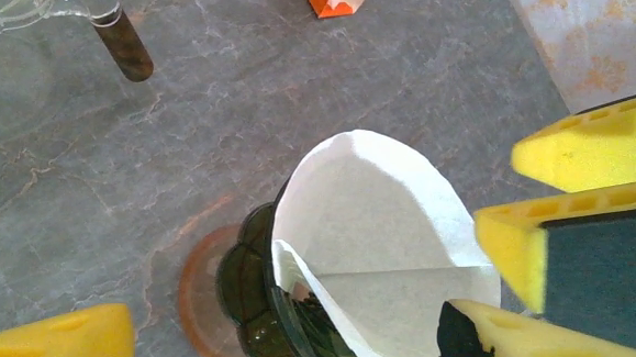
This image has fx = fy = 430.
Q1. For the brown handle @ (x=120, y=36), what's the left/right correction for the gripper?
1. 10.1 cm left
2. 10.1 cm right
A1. 1

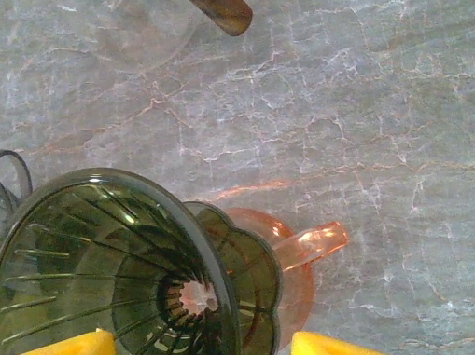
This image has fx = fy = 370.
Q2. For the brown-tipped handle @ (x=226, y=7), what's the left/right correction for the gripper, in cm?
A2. 1.5 cm right.

